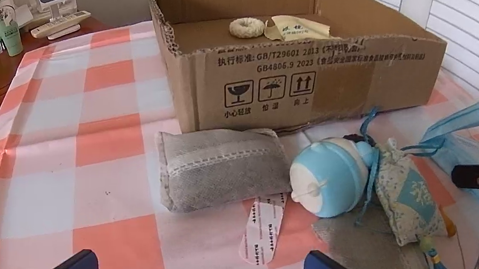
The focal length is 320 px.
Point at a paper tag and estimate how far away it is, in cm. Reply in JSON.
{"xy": [262, 228], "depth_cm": 18.5}
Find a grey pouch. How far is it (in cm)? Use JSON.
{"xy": [221, 169], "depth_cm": 19.6}
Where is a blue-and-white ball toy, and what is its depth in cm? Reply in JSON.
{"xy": [326, 182], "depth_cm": 16.2}
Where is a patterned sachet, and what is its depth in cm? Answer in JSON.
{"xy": [409, 199], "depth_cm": 14.9}
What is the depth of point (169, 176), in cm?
20.0
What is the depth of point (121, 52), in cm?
36.1
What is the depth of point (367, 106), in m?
0.241
